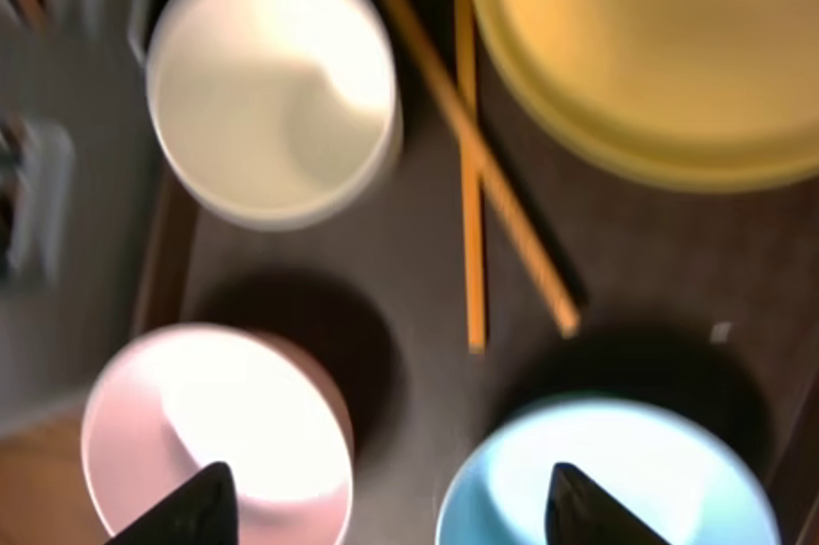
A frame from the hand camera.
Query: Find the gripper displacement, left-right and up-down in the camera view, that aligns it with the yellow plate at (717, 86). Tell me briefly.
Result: Approximately 0.128 m to the right and 0.054 m up.
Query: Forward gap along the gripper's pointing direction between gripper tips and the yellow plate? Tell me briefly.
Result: 0.166 m in the pointing direction.
